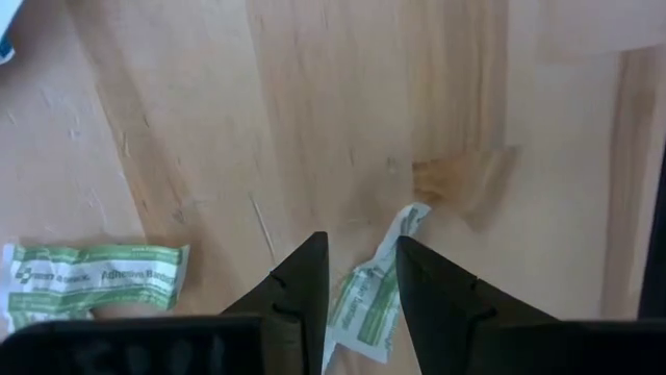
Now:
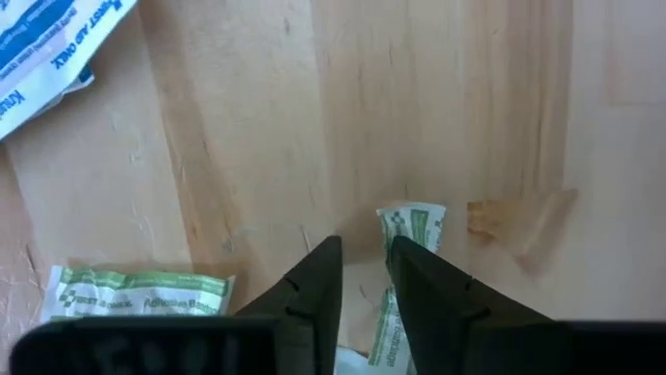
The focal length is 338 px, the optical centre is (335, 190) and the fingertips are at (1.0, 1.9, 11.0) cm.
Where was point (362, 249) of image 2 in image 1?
[311, 214]
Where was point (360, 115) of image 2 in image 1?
[299, 78]
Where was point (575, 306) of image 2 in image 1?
[520, 267]
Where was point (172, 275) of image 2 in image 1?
[126, 248]
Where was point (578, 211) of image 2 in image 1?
[520, 169]
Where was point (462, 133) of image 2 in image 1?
[403, 97]
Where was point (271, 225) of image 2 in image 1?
[219, 194]
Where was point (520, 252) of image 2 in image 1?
[467, 211]
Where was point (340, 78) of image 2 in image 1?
[276, 43]
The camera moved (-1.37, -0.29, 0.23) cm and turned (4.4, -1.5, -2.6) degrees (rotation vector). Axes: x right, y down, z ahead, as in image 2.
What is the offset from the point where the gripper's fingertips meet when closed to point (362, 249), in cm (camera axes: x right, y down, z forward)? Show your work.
Same point in image 1: (311, 214)
Lens distortion: small
With the camera's turn undone = (311, 214) rotated by (-4.4, 1.5, 2.6) degrees = (318, 239)
Shift in x = 318 - 362 = -44 px
Pixels from centre = 318 - 335 = -17 px
Depth = (focal length × move right - pixels from centre × move ahead) / shift = (338 × (-1.37) - (-17) × 0.23) / (-44) = (-463.06 - (-3.91)) / (-44) = -459.15 / (-44) = 10.4 cm
Right of the camera = (x - centre x) × depth / focal length = (362 - 335) × 10.4 / 338 = 0.8 cm
Down from the camera = (y - centre y) × depth / focal length = (249 - 190) × 10.4 / 338 = 1.8 cm
Offset = (right, down, depth) - fingertips = (0.8, 1.8, 10.4) - (1.0, 1.9, 11.0) = (-0.2, -0.1, -0.6) cm
Between the fingers? yes
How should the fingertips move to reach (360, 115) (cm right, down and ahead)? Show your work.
Same point in image 1: (299, 78)
Lens distortion: small
With the camera's turn undone = (299, 78) rotated by (-4.4, 1.5, 2.6) degrees = (313, 105)
Shift in x = 313 - 360 = -47 px
Pixels from centre = 313 - 335 = -22 px
Depth = (focal length × move right - pixels from centre × move ahead) / shift = (338 × (-1.37) - (-22) × 0.23) / (-47) = (-463.06 - (-5.06)) / (-47) = -458 / (-47) = 9.7 cm
Right of the camera = (x - centre x) × depth / focal length = (360 - 335) × 9.7 / 338 = 0.7 cm
Down from the camera = (y - centre y) × depth / focal length = (115 - 190) × 9.7 / 338 = -2.2 cm
Offset = (right, down, depth) - fingertips = (0.7, -2.2, 9.7) - (1.0, 1.9, 11.0) = (-0.3, -4.1, -1.3) cm
Between the fingers? no
